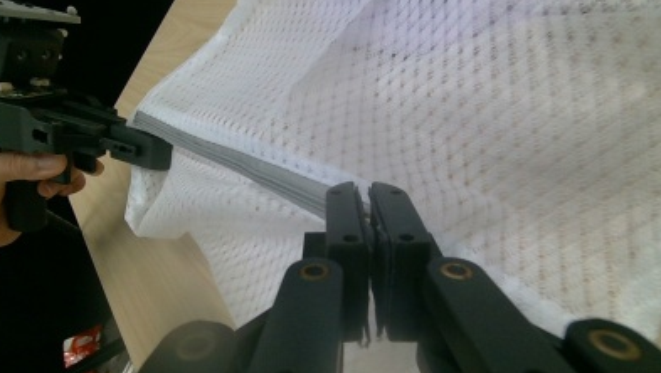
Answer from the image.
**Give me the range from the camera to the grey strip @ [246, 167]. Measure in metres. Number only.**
0.174

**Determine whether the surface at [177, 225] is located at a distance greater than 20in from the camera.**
no

